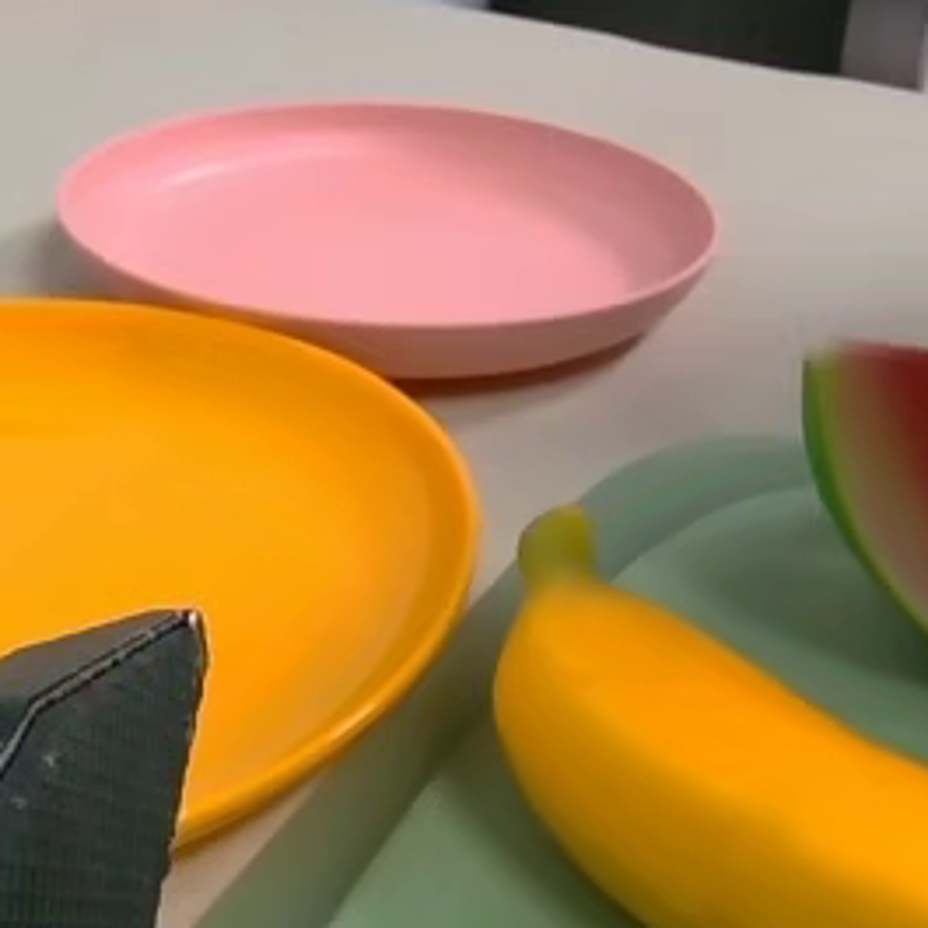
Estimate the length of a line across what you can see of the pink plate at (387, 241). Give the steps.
Physical span: about 18.4 cm
Edge pixels: (78, 241), (712, 241)
Apparent span = 712 - 78 = 634 px
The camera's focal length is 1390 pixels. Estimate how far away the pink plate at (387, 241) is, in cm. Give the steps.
Distance from the camera = focal length * physical span / apparent span = 1390 * 18.4 / 634 = 40.3 cm
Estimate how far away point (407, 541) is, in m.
0.276
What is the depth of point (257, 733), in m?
0.229
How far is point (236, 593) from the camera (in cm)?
26.9
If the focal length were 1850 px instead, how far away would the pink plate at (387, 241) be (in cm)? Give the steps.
Distance from the camera = focal length * physical span / apparent span = 1850 * 18.4 / 634 = 53.7 cm
